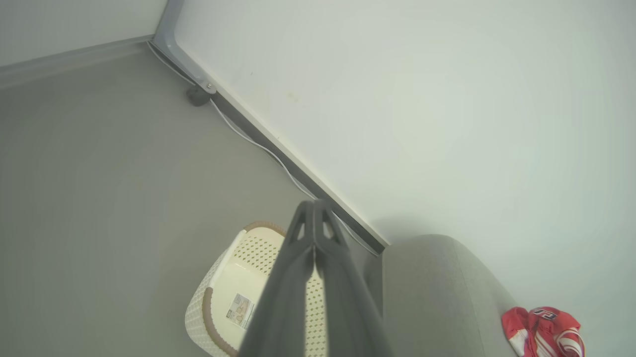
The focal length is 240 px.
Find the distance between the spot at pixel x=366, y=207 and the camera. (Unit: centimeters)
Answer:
90.6 centimeters
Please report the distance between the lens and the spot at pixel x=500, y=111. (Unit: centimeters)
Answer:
61.0 centimeters
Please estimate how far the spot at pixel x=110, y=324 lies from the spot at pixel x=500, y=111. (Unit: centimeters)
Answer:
92.9 centimeters
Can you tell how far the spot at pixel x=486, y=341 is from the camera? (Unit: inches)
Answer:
18.8 inches
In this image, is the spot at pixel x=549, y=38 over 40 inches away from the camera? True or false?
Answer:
false
